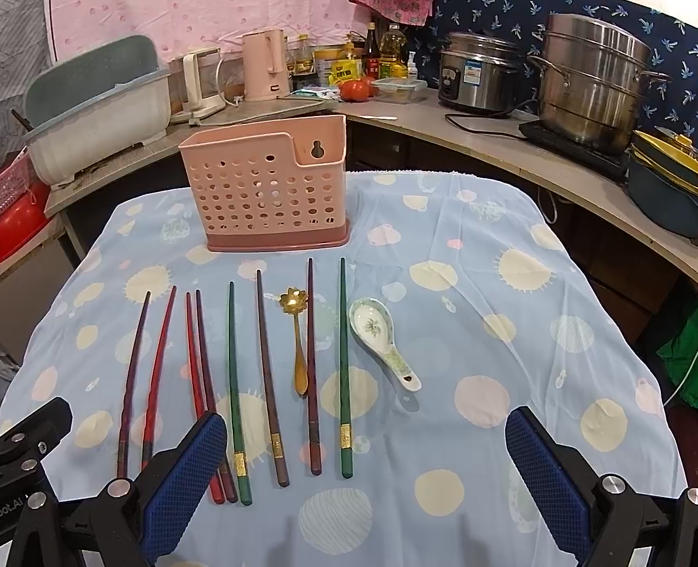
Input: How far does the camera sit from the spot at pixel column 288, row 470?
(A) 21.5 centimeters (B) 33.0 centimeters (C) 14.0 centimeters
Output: A
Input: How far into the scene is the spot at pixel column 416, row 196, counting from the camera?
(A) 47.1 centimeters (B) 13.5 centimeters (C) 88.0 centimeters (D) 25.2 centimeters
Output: A
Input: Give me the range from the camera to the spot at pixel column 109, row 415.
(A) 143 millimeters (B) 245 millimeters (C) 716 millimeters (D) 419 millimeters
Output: B
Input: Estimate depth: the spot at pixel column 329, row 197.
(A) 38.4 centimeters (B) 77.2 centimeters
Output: A
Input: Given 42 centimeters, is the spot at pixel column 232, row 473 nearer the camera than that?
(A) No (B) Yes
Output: B
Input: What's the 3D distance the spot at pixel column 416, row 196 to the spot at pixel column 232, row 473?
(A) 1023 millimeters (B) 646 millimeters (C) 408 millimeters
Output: C
